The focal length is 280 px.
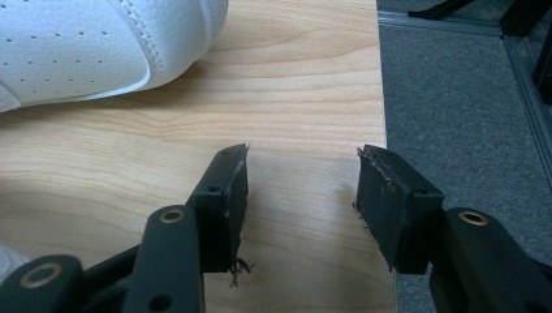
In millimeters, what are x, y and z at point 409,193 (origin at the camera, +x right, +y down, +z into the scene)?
(33, 9, 69)

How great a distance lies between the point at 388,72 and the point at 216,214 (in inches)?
40.61

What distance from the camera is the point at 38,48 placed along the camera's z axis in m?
0.091

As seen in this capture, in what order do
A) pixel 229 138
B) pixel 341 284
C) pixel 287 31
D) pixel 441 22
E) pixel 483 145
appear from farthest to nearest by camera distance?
pixel 441 22 → pixel 483 145 → pixel 287 31 → pixel 229 138 → pixel 341 284

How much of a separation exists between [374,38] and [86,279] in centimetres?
16.5

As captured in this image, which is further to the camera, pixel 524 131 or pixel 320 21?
pixel 524 131

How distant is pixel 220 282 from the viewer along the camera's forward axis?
100mm

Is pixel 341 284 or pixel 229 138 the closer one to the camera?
pixel 341 284

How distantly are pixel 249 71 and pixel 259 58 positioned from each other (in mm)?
11

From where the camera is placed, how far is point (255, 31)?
162 millimetres

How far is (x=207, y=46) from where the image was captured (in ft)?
0.384

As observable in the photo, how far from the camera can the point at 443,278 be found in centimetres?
6.7

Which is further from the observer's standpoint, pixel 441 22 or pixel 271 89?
pixel 441 22

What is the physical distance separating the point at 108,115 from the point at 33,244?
6.0 cm

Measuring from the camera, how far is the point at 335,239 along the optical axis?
0.107m

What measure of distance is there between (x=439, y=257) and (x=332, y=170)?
2.23 inches

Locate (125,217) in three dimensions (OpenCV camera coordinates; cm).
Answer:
(-5.8, 2.3, 11.0)

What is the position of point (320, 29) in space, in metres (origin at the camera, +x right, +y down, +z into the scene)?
(0.027, -0.073, 0.162)

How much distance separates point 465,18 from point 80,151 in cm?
141.0

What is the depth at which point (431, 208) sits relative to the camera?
0.227 feet

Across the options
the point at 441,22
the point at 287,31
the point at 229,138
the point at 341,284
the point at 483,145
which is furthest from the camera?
the point at 441,22

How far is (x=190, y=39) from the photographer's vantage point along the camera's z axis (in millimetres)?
102

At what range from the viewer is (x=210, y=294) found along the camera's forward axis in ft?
0.322
